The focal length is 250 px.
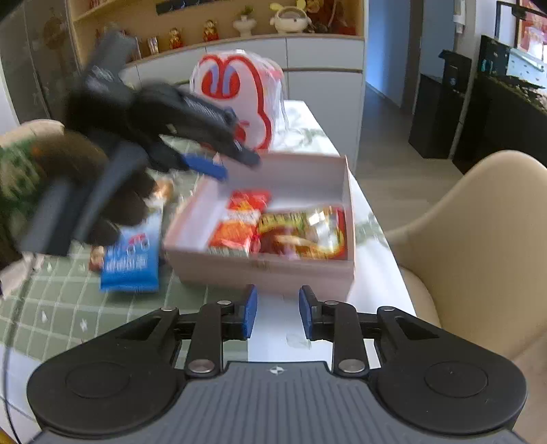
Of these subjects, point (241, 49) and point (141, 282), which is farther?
point (241, 49)

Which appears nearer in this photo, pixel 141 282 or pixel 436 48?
pixel 141 282

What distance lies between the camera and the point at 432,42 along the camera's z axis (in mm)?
1670

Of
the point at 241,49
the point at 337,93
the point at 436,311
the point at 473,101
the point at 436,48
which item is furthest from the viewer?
the point at 436,48

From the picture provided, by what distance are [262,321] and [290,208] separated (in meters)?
0.190

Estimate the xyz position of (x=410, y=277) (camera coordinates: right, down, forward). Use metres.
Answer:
(0.394, 0.137, 0.674)

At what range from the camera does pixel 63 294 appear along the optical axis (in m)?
0.296

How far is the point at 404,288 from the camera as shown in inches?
10.82

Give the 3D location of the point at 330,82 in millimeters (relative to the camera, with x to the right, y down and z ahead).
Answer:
(291, -819, 1211)

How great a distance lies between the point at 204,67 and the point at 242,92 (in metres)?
0.098

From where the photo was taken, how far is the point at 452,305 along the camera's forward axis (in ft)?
1.625

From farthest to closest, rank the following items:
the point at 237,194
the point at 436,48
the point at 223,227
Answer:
1. the point at 436,48
2. the point at 237,194
3. the point at 223,227

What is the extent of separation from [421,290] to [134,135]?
745 mm

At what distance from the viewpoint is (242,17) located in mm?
1074

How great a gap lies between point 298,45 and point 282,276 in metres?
1.296

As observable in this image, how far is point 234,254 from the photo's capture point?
25.1cm

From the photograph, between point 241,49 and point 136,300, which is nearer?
point 136,300

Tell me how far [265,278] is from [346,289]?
87 millimetres

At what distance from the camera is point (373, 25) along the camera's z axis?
2.361 meters

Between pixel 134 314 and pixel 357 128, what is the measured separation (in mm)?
1518

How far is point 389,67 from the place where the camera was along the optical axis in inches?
98.74

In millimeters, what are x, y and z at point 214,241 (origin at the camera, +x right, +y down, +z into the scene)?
(-82, 14, 327)

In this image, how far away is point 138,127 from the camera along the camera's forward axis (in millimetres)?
134
